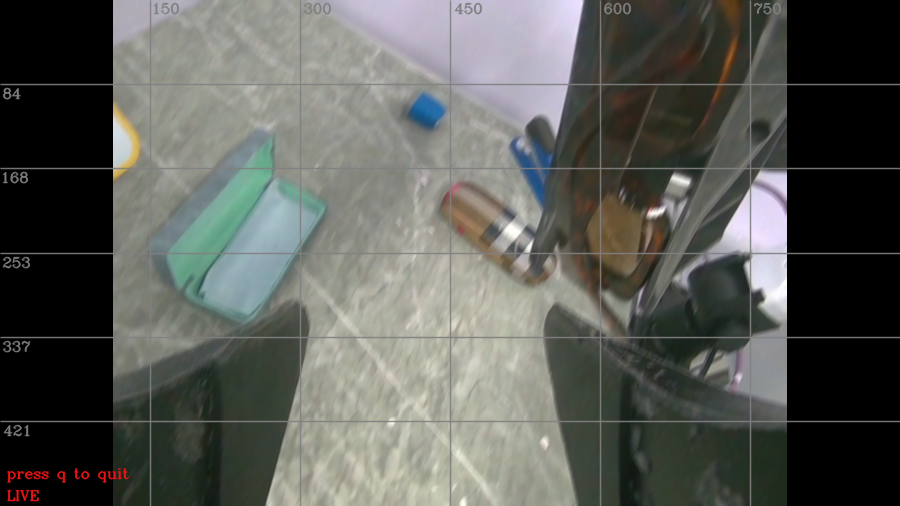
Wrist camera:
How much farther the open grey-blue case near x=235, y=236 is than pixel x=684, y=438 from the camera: 372 mm.
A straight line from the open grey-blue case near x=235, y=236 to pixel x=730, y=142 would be 409 mm long.
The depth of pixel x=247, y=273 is 429 mm.
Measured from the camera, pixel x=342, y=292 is 464 mm away.
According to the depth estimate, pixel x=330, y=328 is 441 mm from the camera.
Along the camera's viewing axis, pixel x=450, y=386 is 454 mm out.
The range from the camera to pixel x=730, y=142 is 177 mm.
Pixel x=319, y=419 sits 395 mm from the camera.
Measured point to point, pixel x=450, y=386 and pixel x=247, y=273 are 226 mm apart.
